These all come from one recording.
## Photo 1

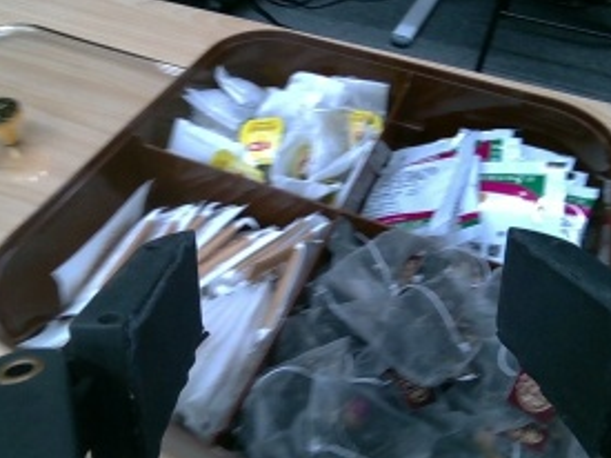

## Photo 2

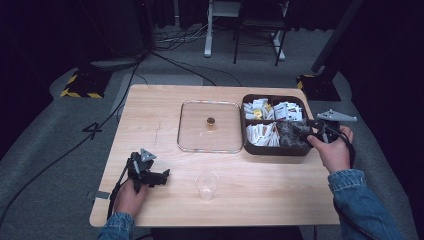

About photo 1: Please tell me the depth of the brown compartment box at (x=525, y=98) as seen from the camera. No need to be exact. 12 in
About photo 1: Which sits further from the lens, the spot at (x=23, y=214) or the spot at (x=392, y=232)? the spot at (x=23, y=214)
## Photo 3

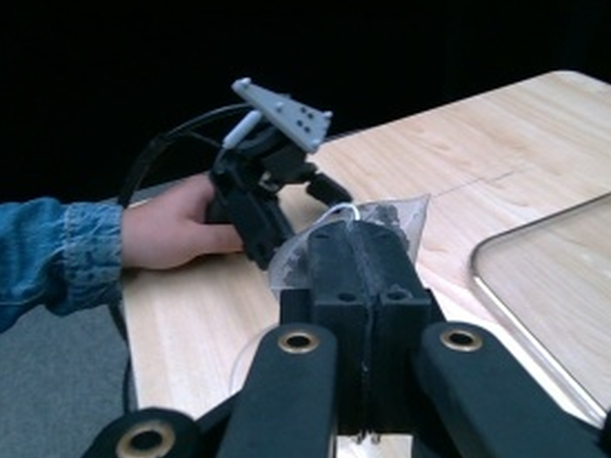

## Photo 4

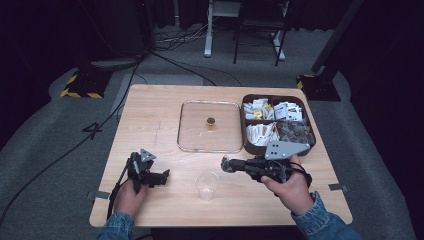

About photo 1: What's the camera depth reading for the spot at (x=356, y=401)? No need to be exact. 7 in
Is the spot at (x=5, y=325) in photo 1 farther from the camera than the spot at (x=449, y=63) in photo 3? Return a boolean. false
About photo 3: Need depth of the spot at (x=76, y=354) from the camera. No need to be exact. 47 in
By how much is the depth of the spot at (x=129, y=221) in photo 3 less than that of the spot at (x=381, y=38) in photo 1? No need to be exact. 48 in
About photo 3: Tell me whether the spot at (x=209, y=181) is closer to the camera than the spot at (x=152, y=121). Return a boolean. true
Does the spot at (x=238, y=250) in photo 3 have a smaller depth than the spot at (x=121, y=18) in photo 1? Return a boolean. true
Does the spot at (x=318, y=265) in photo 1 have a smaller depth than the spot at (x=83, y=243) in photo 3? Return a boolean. true
